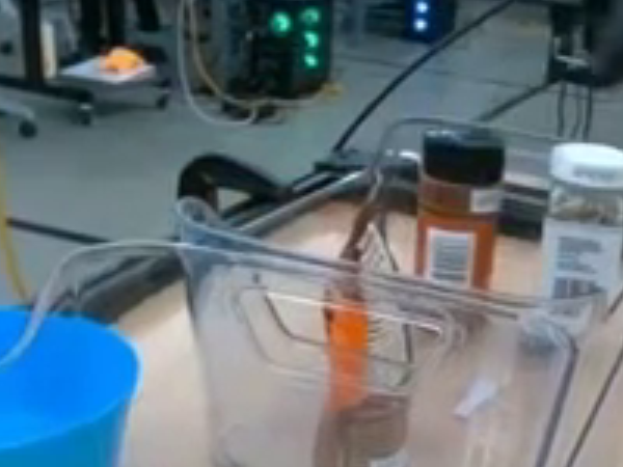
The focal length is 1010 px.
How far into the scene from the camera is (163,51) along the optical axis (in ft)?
12.742

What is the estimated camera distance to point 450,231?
0.529 metres

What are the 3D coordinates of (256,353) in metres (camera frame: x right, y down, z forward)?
(-0.020, 0.049, 0.414)

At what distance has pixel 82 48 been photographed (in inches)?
153.00

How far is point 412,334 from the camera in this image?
38.1 centimetres

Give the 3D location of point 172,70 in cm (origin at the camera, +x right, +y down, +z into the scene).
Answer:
(-45.9, -56.2, 385.9)

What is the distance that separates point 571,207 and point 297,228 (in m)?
0.256

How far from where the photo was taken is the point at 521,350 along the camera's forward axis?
0.365 metres

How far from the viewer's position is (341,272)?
0.383m

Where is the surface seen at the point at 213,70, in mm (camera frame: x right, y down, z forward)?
(-320, -567, 3850)

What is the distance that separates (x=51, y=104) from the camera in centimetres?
384.9

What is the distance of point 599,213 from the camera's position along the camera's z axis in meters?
0.505

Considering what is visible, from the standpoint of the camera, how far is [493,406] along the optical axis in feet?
1.243

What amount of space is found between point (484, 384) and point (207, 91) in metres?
3.578
